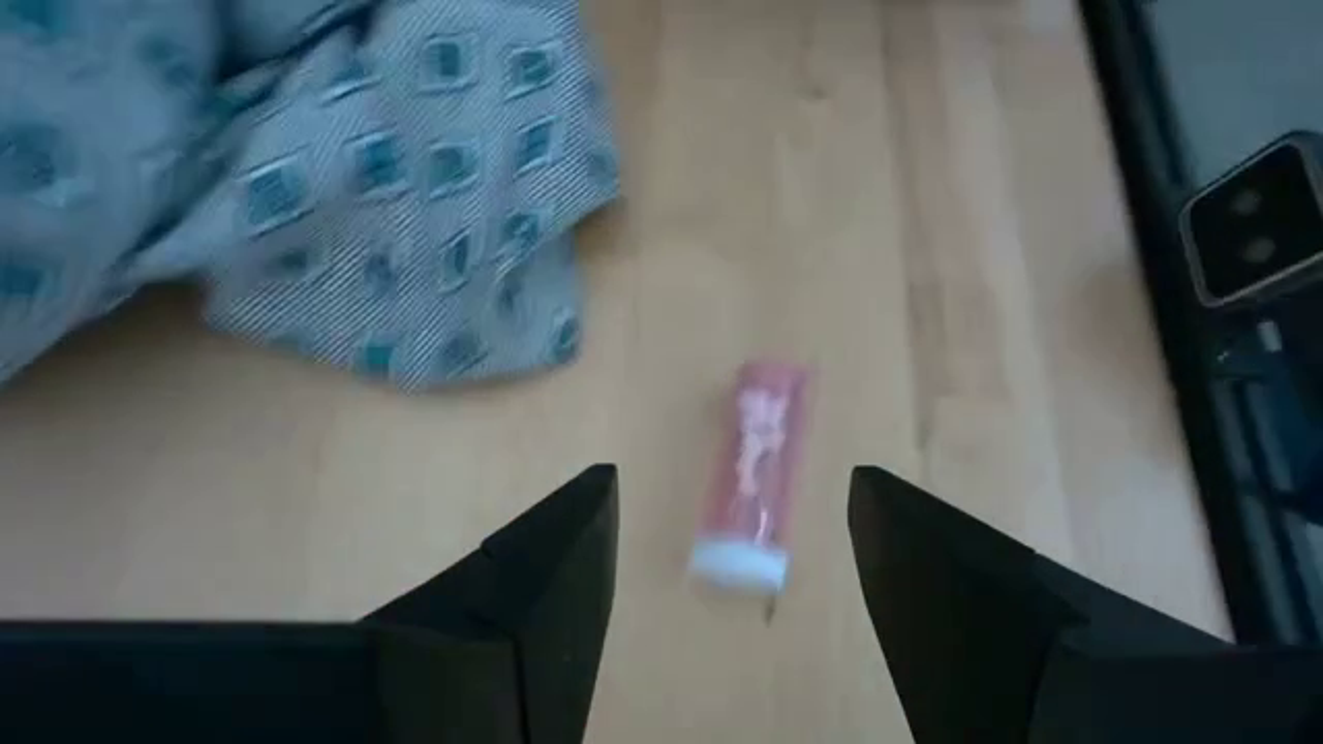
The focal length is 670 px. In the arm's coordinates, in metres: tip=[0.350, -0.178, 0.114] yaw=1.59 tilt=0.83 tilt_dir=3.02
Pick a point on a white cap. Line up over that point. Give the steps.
White cap: pixel (739, 563)
Where the gripper would land: (651, 597)
Gap right in the image ≈ 0.021 m
Gap up in the image ≈ 0.006 m
Image right, in the arm's axes = (cos(yaw), sin(yaw)) = (cos(1.59), sin(1.59)) = (-0.019, 1.000)
Image up, in the arm's axes = (-sin(yaw), cos(yaw)) = (-1.000, -0.019)
Move = gap right × image right + gap up × image up = 0.021 × (-0.019, 1.000) + 0.006 × (-1.000, -0.019) = (-0.006, 0.021) m
Target = tip + move = (0.350, -0.178) + (-0.006, 0.021) = (0.344, -0.157) m
Length of the move = √((-0.006)² + 0.021²) = 0.022 m
Already lined up (within 0.02 m)? 0.022 ≥ 0.02, so no
